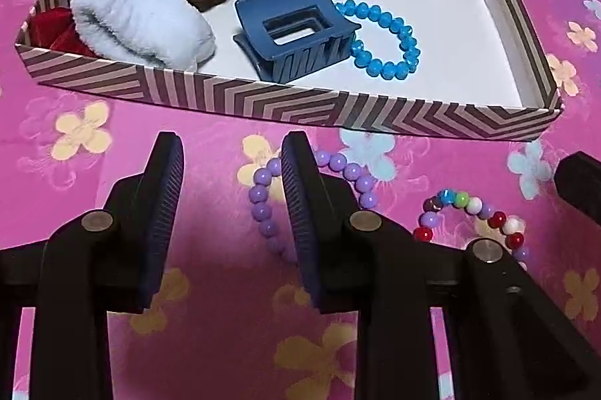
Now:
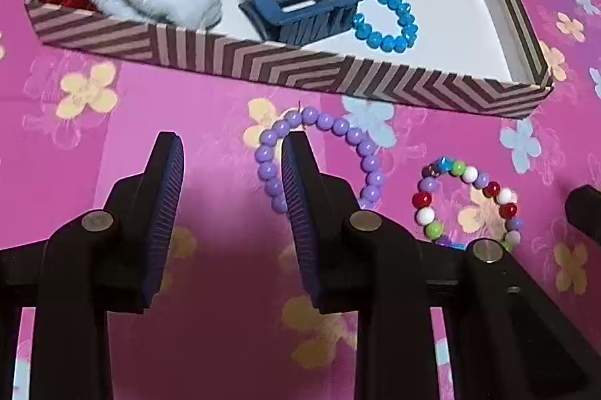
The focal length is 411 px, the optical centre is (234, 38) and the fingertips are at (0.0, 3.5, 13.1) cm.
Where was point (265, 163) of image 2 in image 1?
[259, 204]
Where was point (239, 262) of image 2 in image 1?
[233, 303]
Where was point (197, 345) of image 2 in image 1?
[191, 383]
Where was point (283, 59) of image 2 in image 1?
[275, 97]
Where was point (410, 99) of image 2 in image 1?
[411, 130]
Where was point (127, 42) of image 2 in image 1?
[117, 83]
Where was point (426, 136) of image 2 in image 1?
[428, 167]
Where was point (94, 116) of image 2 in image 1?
[88, 157]
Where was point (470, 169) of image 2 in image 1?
[475, 200]
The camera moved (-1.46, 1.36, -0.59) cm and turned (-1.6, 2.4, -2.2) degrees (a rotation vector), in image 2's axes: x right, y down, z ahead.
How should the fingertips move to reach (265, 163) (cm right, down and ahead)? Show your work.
Match in image 1: (259, 204)
Lens distortion: small
Corrected for the turn = (259, 204) rotated by (1.6, -2.4, 2.2) degrees = (235, 191)
Disparity in x = 235 - 265 = -30 px
Pixels from centre = 235 - 234 = 1 px
Depth = (focal length * move right - pixels from centre * move ahead) / disparity = (411 * (-1.46) - 1 * (-0.59)) / (-30) = (-600.06 - (-0.59)) / (-30) = -599.47 / (-30) = 20.0 cm
Right of the camera: about 1.5 cm
Down from the camera: about 6.3 cm
Offset = (right, down, depth) - fingertips = (1.5, 6.3, 20.0) - (0.0, 3.5, 13.1) = (1.5, 2.8, 6.9) cm
Would the fingertips close on that exact spot? no
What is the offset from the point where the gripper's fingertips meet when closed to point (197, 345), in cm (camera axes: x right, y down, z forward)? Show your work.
Match in image 1: (191, 383)
Lens distortion: too large to triangulate
Estimated depth: about 14.1 cm
Right of the camera: about -1.6 cm
Down from the camera: about 13.3 cm
Offset = (right, down, depth) - fingertips = (-1.6, 13.3, 14.1) - (0.0, 3.5, 13.1) = (-1.6, 9.8, 1.0) cm
Would the fingertips close on that exact spot? no
